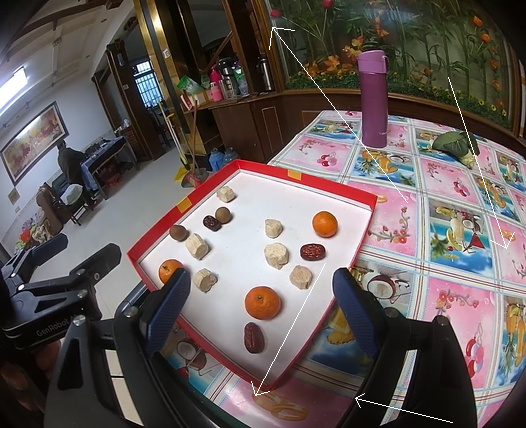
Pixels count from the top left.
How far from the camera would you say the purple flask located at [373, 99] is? 31.7 cm
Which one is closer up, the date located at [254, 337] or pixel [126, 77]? The date located at [254, 337]
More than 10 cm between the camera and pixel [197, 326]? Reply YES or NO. YES
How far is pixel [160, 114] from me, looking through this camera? 339.4 cm
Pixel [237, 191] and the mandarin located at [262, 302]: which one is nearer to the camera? The mandarin located at [262, 302]
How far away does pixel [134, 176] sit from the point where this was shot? 295.9 cm
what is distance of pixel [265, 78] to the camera 132.0 cm
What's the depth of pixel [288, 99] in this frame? 127.1 cm
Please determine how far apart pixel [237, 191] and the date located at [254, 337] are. 23.9 cm
